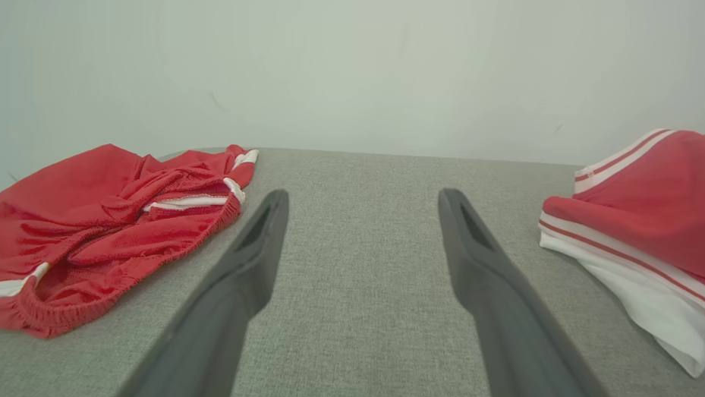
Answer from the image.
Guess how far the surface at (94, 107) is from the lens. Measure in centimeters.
65.7 cm
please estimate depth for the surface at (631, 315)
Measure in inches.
9.5 in
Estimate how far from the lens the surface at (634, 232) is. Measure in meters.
0.246 m
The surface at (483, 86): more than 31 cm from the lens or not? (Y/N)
Y
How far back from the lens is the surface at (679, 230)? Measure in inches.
8.9 in
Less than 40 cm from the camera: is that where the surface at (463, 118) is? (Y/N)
N
